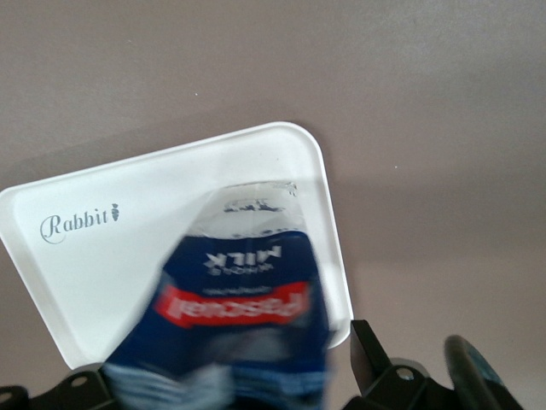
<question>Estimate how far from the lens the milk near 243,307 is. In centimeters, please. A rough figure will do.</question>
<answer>14 cm</answer>
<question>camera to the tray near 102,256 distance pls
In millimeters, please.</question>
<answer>305 mm</answer>
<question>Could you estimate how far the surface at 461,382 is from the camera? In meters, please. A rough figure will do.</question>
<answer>0.10 m</answer>
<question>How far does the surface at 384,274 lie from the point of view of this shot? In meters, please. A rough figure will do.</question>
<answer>0.30 m</answer>
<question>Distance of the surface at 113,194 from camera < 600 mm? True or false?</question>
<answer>true</answer>
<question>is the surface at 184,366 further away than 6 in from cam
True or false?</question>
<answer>false</answer>
